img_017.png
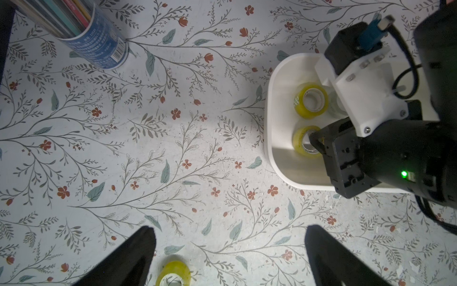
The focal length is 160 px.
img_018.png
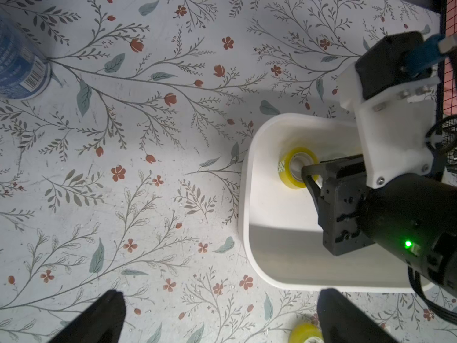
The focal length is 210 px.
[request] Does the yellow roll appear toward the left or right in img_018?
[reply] right
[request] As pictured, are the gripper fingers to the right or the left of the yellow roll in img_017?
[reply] left
